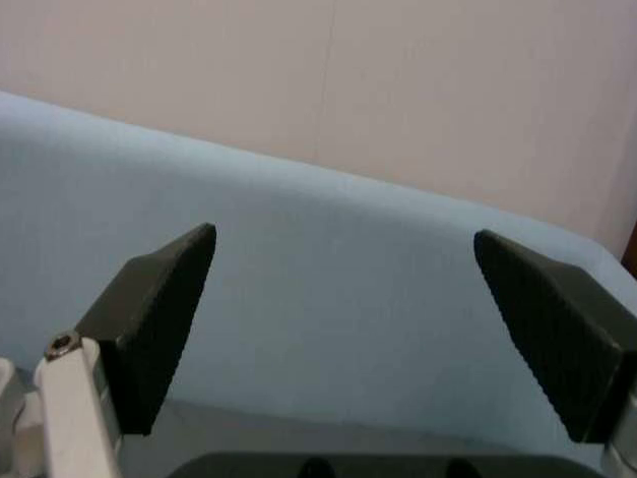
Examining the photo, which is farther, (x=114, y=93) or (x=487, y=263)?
(x=114, y=93)

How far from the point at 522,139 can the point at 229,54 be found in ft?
1.249

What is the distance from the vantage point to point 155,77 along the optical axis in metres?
0.387

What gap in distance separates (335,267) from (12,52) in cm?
40.8

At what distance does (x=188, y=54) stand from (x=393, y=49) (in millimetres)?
242

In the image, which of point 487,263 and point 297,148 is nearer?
point 487,263

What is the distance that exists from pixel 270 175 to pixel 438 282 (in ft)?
0.578

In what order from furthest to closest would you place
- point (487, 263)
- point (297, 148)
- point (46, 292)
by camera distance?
1. point (297, 148)
2. point (46, 292)
3. point (487, 263)

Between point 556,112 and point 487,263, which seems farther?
point 556,112

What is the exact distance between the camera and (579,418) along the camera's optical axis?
7.9cm

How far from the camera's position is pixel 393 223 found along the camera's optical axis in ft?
1.004

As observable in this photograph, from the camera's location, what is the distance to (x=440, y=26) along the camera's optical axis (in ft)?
1.284

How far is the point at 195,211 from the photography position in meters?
0.292

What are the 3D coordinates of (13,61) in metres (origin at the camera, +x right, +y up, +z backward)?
(-0.346, 0.151, -0.373)

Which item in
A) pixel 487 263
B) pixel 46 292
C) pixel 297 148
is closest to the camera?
pixel 487 263

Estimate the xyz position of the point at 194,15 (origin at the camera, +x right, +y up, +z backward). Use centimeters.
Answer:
(-14.1, 19.1, -37.6)

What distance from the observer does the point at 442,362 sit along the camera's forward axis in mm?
337

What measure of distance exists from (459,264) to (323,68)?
0.229 meters

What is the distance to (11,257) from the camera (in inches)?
11.34

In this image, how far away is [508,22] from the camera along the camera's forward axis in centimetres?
39.5

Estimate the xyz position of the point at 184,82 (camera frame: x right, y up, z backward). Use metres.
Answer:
(-0.159, 0.139, -0.390)

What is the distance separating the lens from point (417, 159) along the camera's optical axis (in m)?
0.427

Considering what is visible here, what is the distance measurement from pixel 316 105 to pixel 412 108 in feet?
0.397
